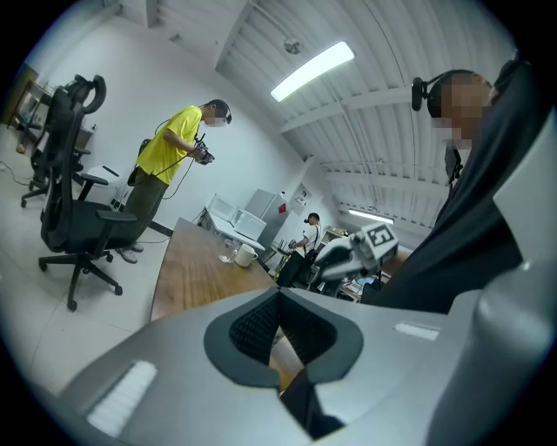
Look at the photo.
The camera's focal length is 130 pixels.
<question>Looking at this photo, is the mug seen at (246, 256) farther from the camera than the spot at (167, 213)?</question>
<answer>No.</answer>
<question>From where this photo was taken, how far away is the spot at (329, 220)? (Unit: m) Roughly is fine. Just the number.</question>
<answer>4.00</answer>
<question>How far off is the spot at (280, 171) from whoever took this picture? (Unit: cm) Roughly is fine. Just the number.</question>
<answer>257</answer>
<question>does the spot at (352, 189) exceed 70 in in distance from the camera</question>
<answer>Yes.</answer>
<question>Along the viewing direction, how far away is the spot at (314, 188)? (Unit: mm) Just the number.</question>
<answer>3025</answer>
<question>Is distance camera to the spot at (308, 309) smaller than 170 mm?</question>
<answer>Yes.</answer>
